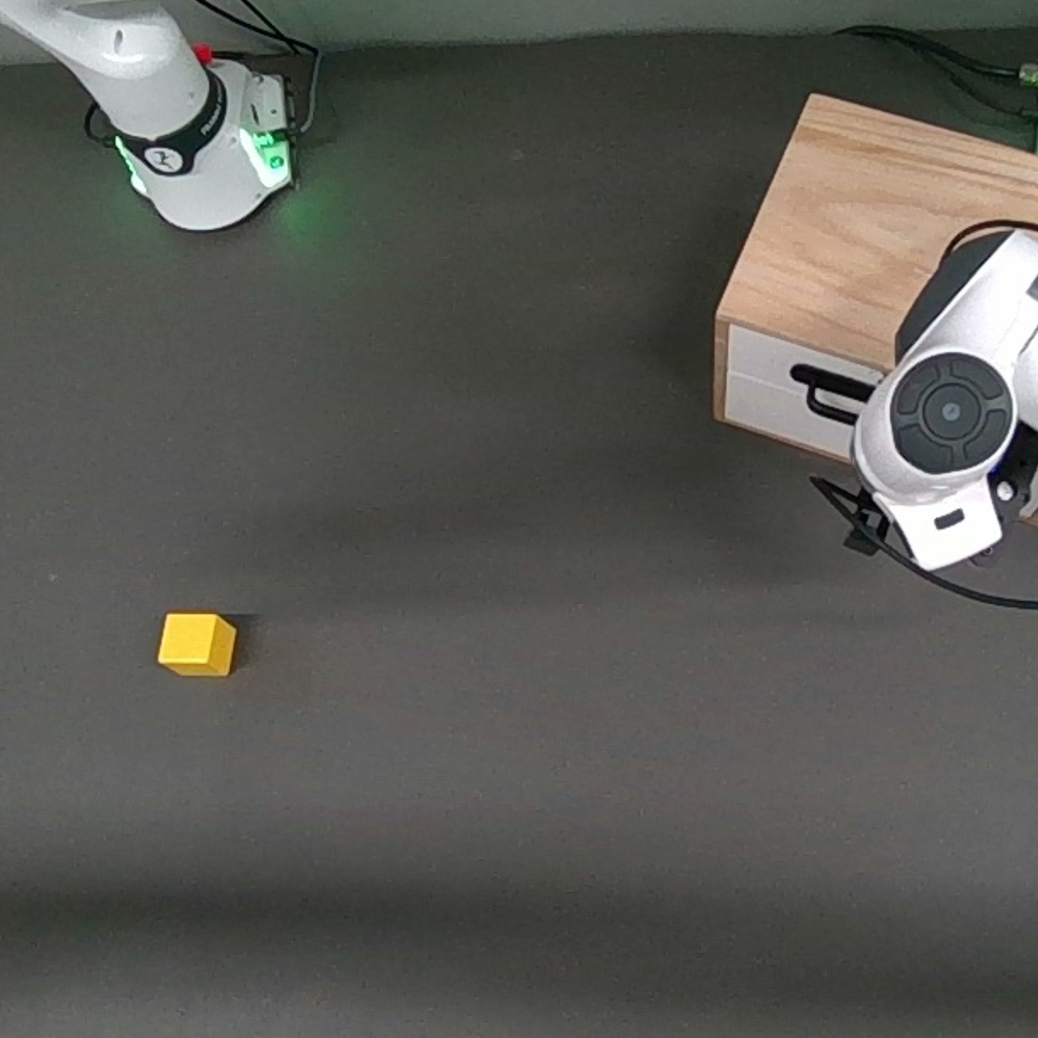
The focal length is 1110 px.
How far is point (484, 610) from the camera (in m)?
1.095
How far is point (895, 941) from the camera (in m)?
0.974
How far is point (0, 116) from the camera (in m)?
1.339
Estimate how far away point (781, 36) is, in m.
1.328
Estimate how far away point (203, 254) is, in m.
1.258
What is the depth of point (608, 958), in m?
0.982
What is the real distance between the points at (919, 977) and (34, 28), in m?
1.151
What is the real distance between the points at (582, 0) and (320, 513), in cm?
67.7
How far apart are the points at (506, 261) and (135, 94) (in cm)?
39.5
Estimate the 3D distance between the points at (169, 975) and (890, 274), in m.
0.886
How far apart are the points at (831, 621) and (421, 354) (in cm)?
52.1
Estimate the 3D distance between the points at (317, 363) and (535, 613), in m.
0.378
